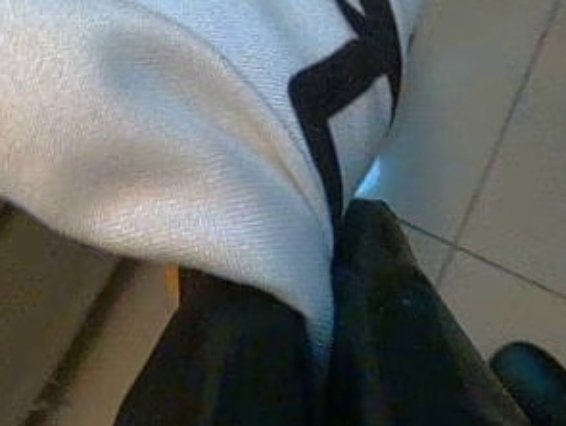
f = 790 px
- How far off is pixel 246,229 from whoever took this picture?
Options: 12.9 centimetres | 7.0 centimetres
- 7.0 centimetres
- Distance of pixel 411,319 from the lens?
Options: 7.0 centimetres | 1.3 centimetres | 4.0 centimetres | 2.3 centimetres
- 7.0 centimetres
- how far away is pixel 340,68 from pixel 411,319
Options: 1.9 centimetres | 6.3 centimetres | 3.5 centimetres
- 3.5 centimetres
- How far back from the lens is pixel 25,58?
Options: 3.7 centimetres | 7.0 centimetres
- 7.0 centimetres
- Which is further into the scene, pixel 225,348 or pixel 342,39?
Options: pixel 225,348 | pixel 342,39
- pixel 342,39
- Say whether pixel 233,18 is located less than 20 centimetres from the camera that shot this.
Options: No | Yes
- Yes
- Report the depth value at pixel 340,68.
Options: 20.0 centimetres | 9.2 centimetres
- 9.2 centimetres
